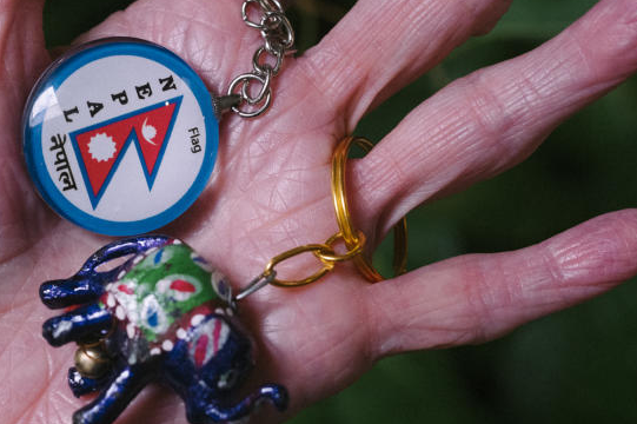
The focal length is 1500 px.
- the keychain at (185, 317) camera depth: 0.247 m
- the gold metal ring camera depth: 0.261 m
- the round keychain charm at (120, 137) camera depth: 0.274 m
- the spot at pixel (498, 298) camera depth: 0.256 m
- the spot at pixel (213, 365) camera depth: 0.247 m
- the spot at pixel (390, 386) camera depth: 0.352 m
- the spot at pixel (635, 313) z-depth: 0.357 m
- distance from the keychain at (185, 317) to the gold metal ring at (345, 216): 0.035 m
